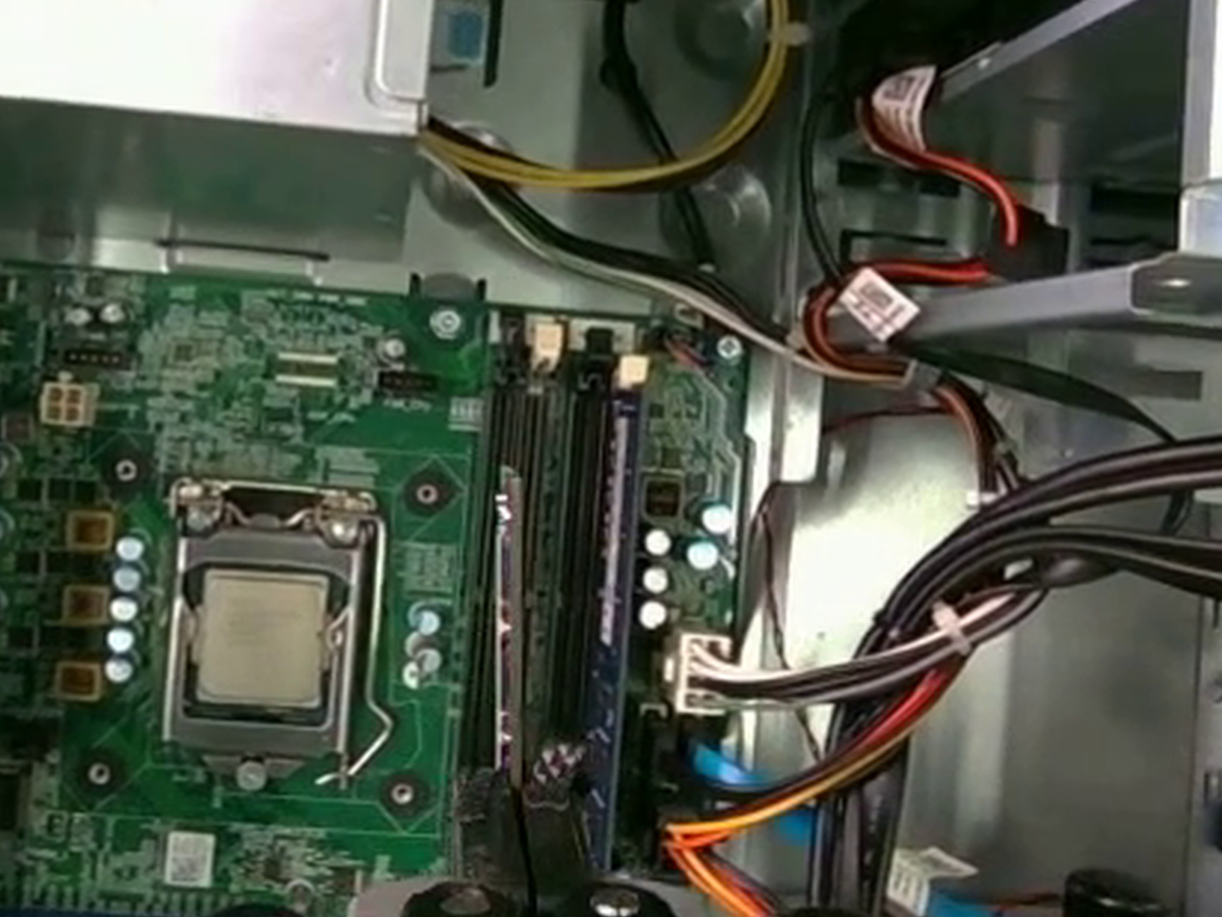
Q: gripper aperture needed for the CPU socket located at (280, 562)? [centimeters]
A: About 4.5 centimeters, judging by the image.
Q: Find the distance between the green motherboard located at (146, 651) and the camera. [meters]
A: That's 0.290 meters.
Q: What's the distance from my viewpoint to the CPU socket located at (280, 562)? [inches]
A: Close to 11.4 inches.
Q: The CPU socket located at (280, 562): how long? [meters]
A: Probably 0.067 meters.
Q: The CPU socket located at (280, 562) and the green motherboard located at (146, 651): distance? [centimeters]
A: Best guess: 4.0 centimeters.
